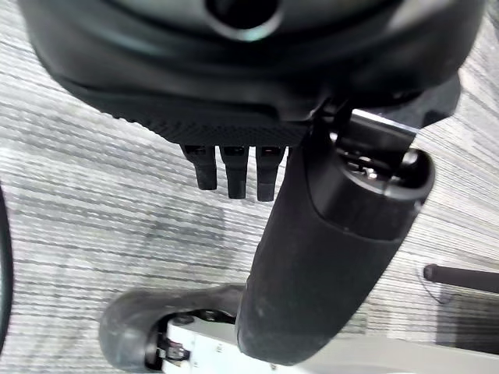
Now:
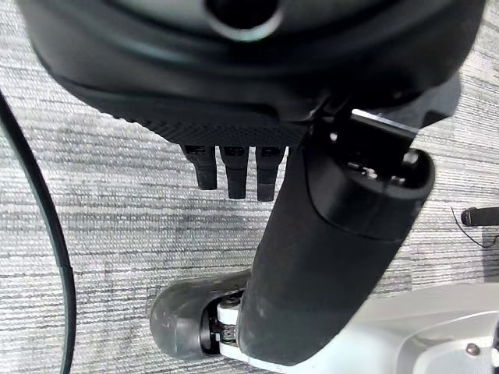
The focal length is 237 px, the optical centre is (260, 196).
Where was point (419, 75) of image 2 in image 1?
on the gripper
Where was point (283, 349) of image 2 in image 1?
on the gripper
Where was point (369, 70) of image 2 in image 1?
on the gripper
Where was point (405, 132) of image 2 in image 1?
on the gripper
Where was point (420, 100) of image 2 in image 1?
on the gripper
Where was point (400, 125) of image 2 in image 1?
on the gripper
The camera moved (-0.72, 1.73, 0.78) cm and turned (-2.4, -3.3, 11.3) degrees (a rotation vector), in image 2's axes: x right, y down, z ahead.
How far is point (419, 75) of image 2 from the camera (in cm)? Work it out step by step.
In image 1: it moves with the camera, so can't triangulate
Depth: about 4.7 cm
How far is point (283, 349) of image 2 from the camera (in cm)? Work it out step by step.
In image 1: it moves with the camera, so can't triangulate
Depth: about 9.2 cm
